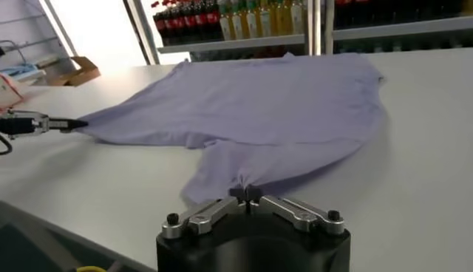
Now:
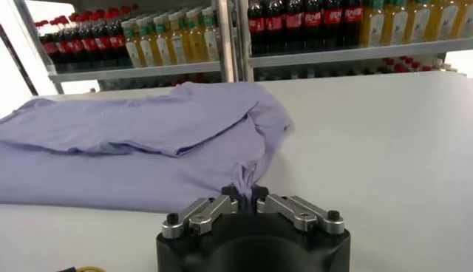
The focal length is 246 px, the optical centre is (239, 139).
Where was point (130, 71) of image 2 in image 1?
[221, 43]
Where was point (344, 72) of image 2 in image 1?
[436, 45]
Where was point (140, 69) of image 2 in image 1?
[229, 41]
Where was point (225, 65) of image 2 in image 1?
[308, 38]
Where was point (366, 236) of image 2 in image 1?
[422, 156]
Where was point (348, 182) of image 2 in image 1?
[415, 127]
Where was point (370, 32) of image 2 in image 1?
out of view
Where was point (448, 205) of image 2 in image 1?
out of view
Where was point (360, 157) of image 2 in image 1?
[429, 113]
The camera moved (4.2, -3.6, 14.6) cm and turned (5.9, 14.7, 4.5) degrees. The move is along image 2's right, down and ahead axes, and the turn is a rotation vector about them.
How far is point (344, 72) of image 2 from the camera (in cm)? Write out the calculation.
Same point in image 1: (436, 45)
Lens distortion: small
Without the rotation = (436, 45) rotated by (-5.9, -14.7, -4.5) degrees = (339, 74)
Parallax in x = 339 − 344 = -5 px, too small to triangulate
Estimated depth ≈ 114.4 cm
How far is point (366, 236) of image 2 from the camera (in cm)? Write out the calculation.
Same point in image 1: (422, 156)
Lens distortion: small
Without the rotation = (422, 156) rotated by (-5.9, -14.7, -4.5) degrees = (341, 167)
Parallax in y = 167 − 236 = -69 px
Pixels from centre = 167 − 139 = 28 px
Depth = (focal length × move down − pixels from centre × move ahead) ÷ parallax = (246 × (-3.6) − 28 × 14.6) ÷ (-69) = (-885.6 − 408.8) ÷ (-69) = -1294.4 ÷ (-69) = 18.8 cm
